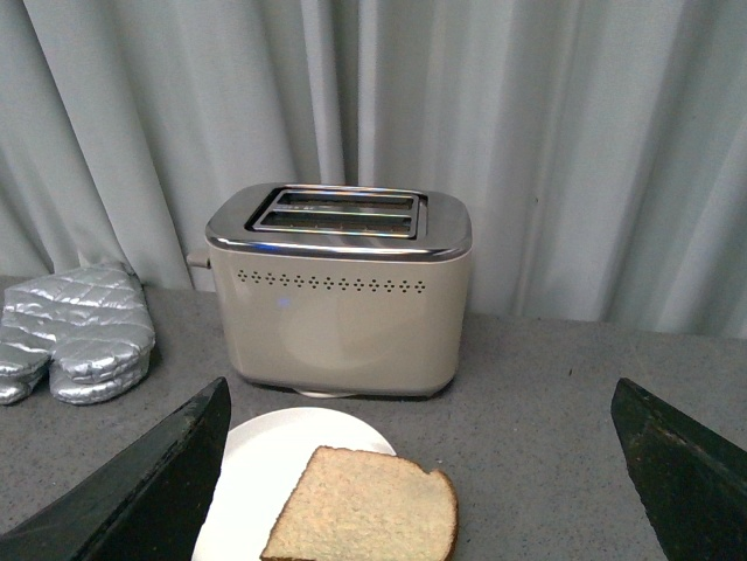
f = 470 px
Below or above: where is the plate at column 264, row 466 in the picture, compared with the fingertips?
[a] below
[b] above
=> a
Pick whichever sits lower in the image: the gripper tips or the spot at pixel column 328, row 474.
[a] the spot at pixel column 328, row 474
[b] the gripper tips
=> a
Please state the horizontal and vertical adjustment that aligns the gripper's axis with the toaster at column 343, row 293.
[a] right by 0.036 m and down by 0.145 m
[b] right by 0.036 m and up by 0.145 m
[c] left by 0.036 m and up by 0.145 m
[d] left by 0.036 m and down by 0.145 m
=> d
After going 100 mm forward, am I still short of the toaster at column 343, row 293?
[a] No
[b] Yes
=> b
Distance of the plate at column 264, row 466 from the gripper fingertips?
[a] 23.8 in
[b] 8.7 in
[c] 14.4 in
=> c
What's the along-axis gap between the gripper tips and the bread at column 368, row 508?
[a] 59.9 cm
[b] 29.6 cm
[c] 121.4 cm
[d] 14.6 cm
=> d
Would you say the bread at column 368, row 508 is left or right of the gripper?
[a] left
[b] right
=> a
